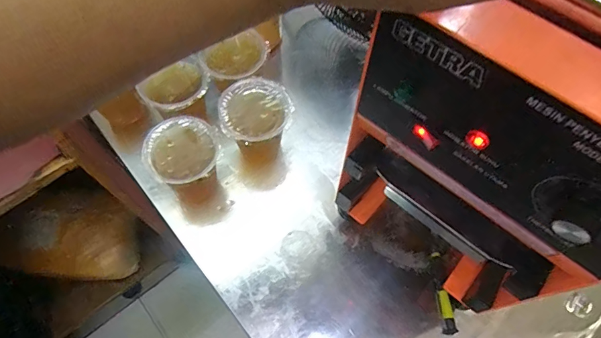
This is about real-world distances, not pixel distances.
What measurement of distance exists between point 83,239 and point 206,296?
1.361 feet

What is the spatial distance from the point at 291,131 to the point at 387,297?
12.53 inches

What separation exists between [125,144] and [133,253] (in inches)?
22.48

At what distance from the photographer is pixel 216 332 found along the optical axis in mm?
1278

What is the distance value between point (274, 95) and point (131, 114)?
222 mm

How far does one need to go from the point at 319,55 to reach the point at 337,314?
1.278 feet

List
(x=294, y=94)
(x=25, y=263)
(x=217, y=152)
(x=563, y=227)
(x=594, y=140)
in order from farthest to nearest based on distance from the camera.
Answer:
1. (x=25, y=263)
2. (x=294, y=94)
3. (x=217, y=152)
4. (x=563, y=227)
5. (x=594, y=140)

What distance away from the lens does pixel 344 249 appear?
53.3cm

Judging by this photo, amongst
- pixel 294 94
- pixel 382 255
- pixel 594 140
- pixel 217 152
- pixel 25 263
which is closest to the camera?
pixel 594 140

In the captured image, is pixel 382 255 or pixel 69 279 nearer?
pixel 382 255

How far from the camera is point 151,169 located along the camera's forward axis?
0.478m

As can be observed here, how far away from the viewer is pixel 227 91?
521 mm

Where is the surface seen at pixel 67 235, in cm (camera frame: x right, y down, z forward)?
(-60.4, 17.3, 105.9)

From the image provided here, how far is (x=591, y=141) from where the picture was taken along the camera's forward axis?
7.86 inches

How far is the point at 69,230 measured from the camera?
1.053 m

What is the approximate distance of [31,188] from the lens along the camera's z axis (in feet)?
2.048

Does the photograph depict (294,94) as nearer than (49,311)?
Yes

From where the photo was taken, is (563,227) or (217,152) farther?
(217,152)

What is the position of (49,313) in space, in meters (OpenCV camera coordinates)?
(-0.664, 0.383, 1.084)

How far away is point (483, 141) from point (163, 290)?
1.251 metres

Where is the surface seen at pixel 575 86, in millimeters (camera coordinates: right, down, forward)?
(129, -39, 192)

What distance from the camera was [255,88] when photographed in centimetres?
51.1

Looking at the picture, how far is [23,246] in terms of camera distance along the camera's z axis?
982 mm
